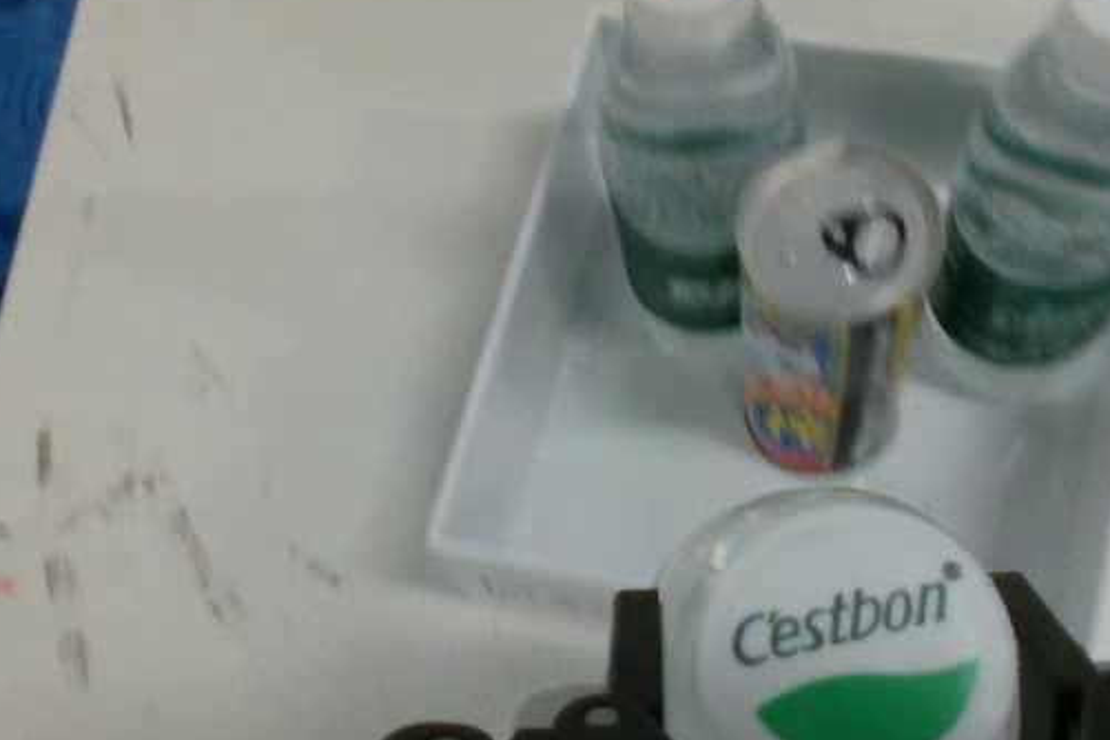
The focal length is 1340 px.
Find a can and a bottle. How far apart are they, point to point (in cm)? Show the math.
Can: pixel (840, 220), depth ~ 34.2 cm
Bottle: pixel (703, 87), depth ~ 33.3 cm
Gap across the image ~ 4.7 cm
Depth gap = 34.2 - 33.3 = 0.9 cm
Total distance = sqrt(gap across the image**2 + depth gap**2) = sqrt(4.7**2 + 0.9**2) = 4.8 cm
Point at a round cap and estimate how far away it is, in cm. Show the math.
Location: (674, 5)
Opposite edges: (625, 7), (756, 7)
Size in the image = 756 - 625 = 131 px
Physical size ~ 3.0 cm
Depth = focal length * physical size / size in the image = 1340 * 3.0 / 131 = 30.7 cm
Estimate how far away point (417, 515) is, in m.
0.475
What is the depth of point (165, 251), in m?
0.519
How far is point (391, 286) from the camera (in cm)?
50.2
